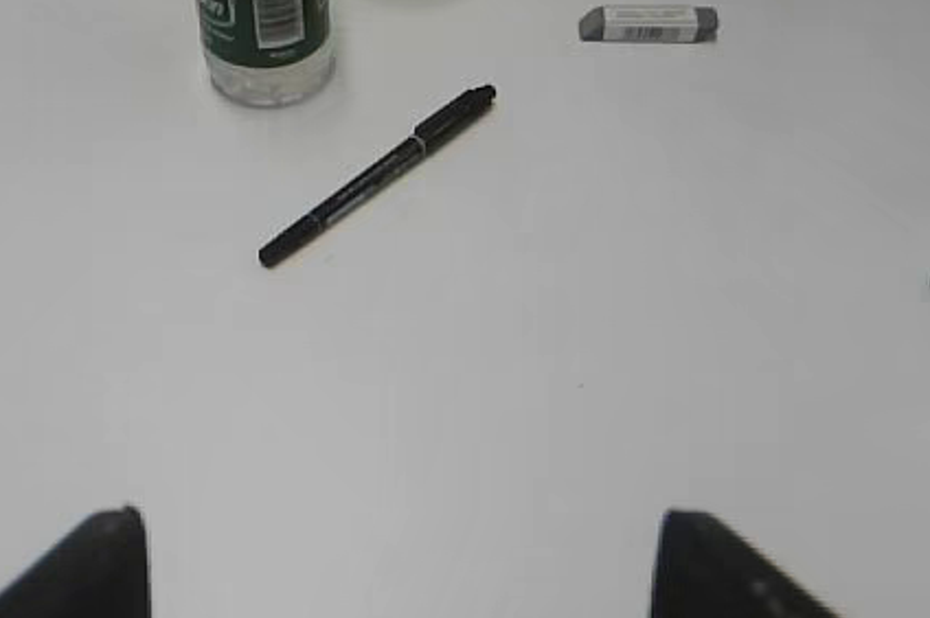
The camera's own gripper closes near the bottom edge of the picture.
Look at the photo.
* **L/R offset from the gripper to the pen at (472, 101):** right: 39 millimeters
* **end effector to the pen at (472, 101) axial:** 389 millimeters
